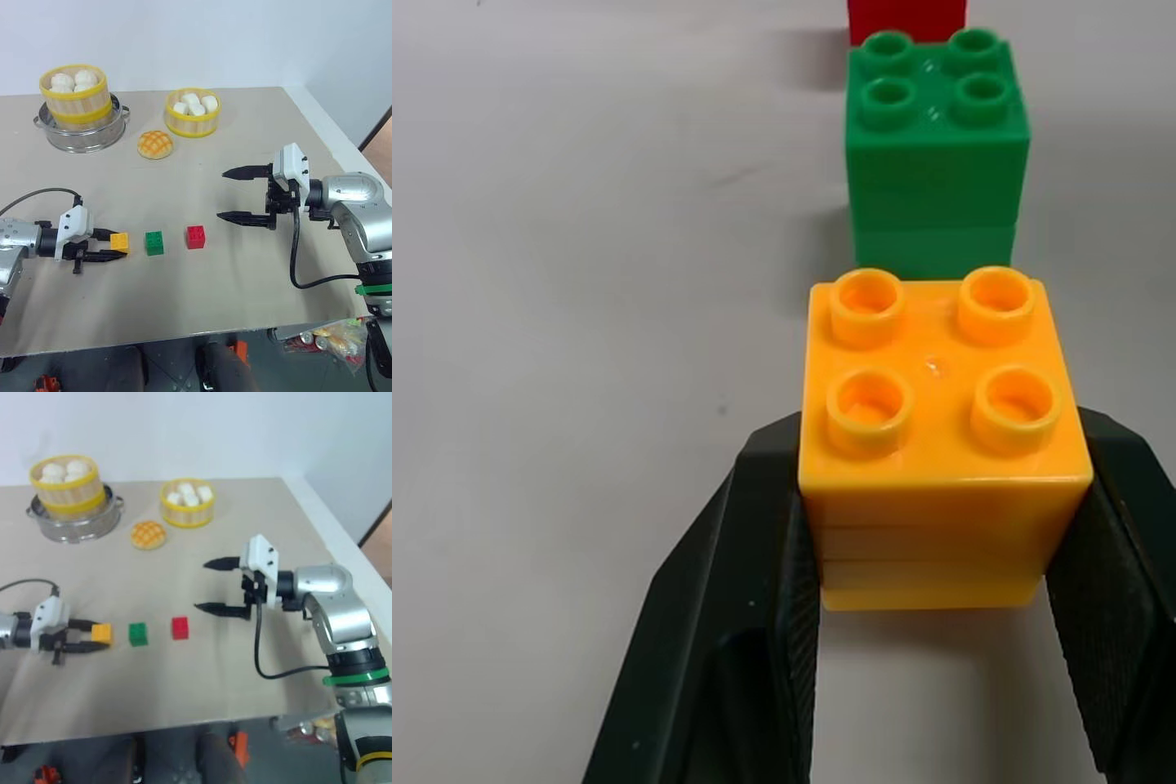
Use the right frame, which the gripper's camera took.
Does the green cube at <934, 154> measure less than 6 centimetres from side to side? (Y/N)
Y.
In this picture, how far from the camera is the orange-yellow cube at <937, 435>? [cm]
7.3
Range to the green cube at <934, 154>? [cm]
11.4
